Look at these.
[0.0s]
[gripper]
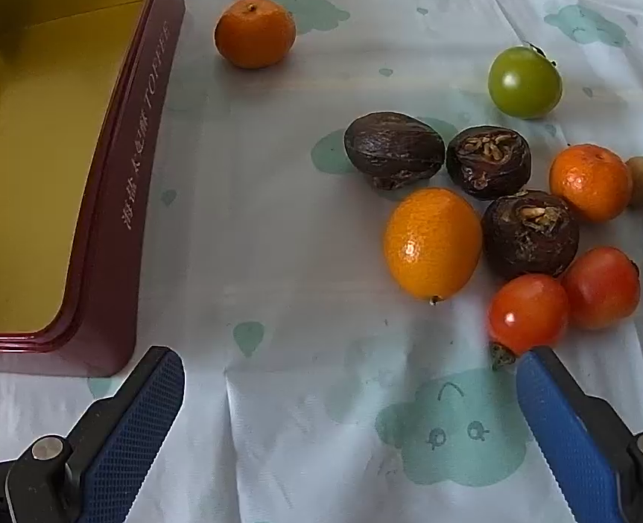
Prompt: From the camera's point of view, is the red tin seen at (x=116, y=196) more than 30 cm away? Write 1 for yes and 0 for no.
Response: 0

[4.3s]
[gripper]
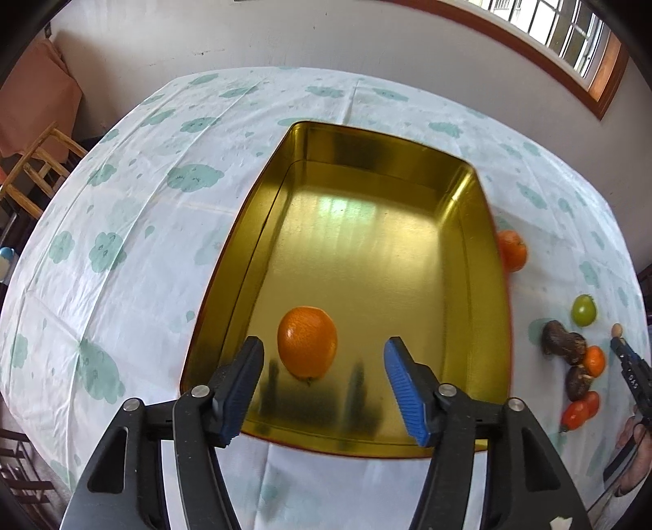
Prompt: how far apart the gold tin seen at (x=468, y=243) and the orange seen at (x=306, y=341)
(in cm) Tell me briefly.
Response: Around 16.6 cm, point to point.

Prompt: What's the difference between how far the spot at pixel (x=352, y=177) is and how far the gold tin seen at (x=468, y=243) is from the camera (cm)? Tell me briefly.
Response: 3.4 cm, approximately.

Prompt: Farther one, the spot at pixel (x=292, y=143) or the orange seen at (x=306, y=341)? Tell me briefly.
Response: The spot at pixel (x=292, y=143) is more distant.

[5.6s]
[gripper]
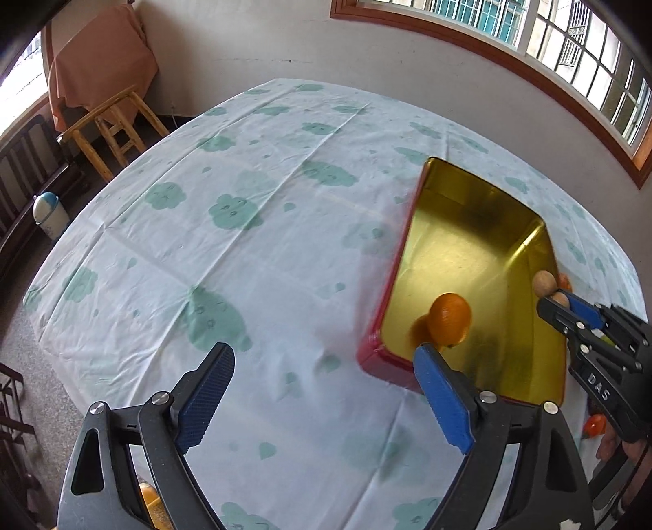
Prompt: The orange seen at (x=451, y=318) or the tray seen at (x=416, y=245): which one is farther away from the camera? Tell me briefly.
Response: The tray lies farther out.

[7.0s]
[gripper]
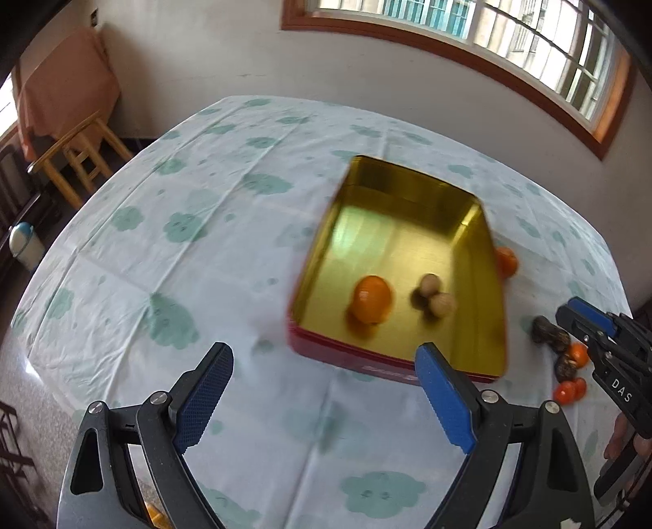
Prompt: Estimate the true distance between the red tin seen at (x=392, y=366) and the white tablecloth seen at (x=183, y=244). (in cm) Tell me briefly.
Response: About 23.4 cm apart.

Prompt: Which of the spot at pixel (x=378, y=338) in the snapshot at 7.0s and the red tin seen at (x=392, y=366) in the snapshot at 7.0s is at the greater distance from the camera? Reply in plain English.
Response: Looks like the spot at pixel (x=378, y=338) in the snapshot at 7.0s.

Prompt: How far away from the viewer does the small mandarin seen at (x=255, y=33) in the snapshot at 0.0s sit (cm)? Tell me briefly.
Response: Its depth is about 20.1 cm.

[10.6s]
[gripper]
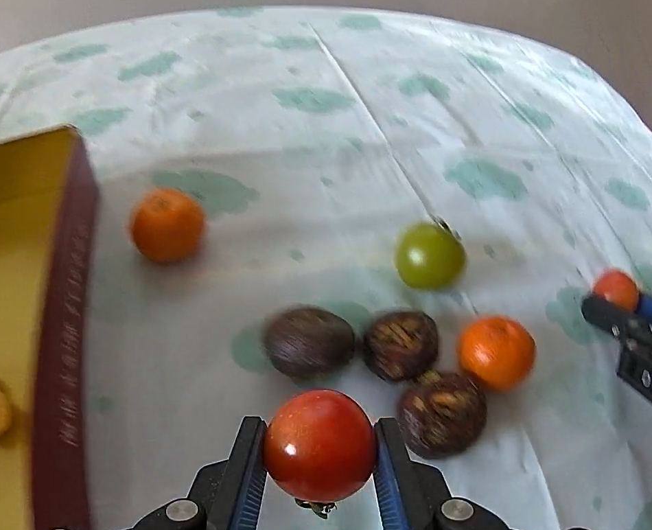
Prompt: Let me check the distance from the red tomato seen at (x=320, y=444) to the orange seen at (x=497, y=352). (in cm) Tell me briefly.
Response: Somewhere around 11.3 cm.

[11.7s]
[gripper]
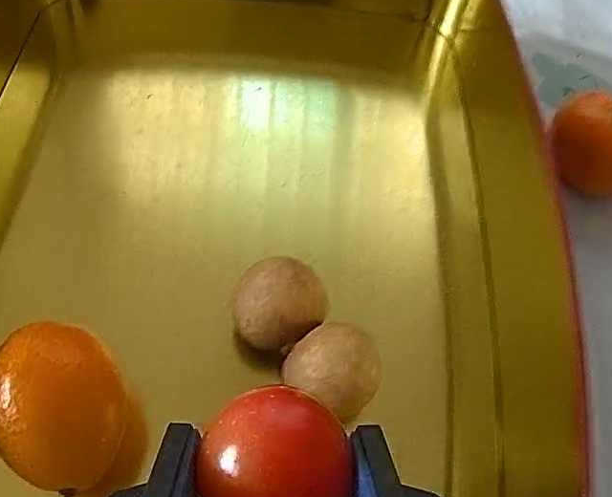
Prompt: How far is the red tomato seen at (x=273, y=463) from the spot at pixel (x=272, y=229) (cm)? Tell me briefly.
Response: Approximately 9.3 cm.

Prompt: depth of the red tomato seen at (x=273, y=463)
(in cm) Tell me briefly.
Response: It's 9.9 cm away.

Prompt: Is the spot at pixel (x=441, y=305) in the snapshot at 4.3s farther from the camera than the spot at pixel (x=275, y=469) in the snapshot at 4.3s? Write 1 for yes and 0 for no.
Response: 1

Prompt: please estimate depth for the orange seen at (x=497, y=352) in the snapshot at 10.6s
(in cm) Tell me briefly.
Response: About 17.8 cm.

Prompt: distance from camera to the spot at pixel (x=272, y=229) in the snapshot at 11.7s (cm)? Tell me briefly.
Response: Its depth is about 18.1 cm.

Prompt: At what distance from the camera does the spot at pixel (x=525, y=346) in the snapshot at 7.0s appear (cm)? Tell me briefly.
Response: Depth: 21.2 cm.

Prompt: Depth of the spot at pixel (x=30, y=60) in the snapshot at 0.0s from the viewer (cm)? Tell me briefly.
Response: Roughly 23.4 cm from the viewpoint.

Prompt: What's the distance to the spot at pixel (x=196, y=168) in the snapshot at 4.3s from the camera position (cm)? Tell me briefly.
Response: Close to 22.9 cm.

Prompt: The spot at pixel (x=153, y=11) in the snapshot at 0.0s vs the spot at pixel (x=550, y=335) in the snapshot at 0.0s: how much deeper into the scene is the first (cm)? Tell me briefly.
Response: About 4.2 cm.

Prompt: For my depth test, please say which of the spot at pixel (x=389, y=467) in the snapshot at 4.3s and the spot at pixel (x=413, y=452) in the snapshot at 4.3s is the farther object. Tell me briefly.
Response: That's the spot at pixel (x=389, y=467) in the snapshot at 4.3s.

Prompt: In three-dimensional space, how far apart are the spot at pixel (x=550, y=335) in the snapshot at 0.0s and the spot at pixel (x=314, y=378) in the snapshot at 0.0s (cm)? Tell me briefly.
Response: Straight line: 8.4 cm.

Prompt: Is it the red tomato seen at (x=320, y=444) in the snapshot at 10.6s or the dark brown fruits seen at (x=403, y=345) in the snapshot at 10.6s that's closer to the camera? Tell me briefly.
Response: Should be the red tomato.

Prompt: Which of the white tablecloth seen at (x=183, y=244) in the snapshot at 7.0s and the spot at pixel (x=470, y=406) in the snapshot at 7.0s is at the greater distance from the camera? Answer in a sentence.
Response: The white tablecloth seen at (x=183, y=244) in the snapshot at 7.0s is deeper.

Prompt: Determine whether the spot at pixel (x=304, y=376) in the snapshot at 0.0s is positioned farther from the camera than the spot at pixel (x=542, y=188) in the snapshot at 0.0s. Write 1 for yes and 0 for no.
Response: 0

